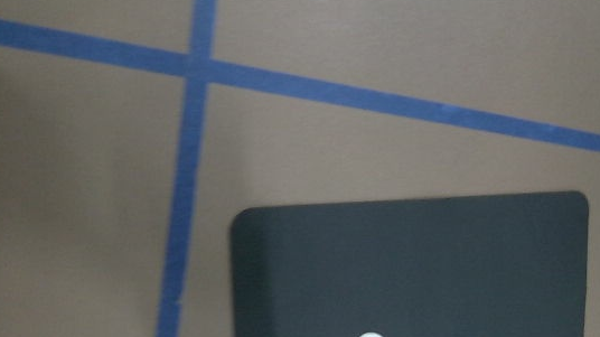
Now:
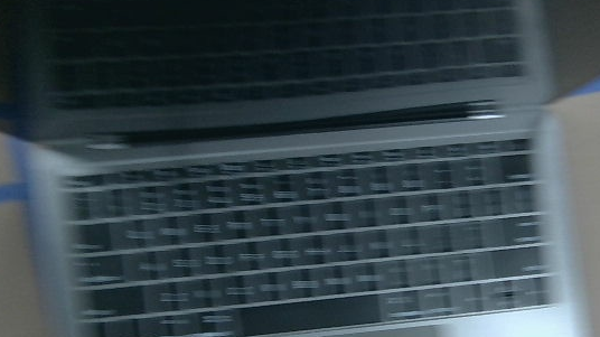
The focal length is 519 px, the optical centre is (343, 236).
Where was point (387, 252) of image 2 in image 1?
out of view
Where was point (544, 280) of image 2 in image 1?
out of view
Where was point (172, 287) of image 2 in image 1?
out of view
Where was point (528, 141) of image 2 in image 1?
out of view
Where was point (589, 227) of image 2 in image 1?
out of view
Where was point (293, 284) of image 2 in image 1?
out of view
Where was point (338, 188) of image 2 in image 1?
out of view
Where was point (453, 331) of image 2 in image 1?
out of view
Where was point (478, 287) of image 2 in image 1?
out of view
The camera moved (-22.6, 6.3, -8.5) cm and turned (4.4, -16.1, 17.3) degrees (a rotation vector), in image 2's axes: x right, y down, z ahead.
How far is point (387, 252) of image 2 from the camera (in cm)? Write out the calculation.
In image 1: out of view, so can't triangulate
Depth by eye ~ 30.7 cm
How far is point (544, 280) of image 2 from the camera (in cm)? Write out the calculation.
In image 1: out of view, so can't triangulate
Depth by eye ~ 31.5 cm
